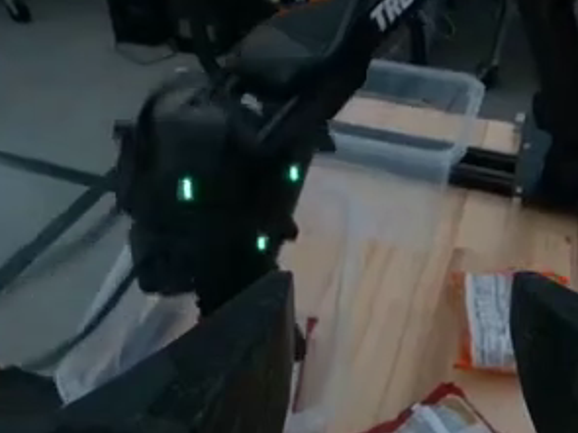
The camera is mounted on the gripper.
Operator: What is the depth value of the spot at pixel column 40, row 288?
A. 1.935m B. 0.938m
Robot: A. 1.935m
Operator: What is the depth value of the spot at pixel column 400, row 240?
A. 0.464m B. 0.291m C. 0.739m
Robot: C. 0.739m
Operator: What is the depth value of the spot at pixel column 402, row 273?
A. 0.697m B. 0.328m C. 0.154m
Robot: A. 0.697m
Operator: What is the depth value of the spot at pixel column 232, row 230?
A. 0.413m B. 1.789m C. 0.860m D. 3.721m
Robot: A. 0.413m
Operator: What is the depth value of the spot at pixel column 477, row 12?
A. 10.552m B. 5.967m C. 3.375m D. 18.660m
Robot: C. 3.375m
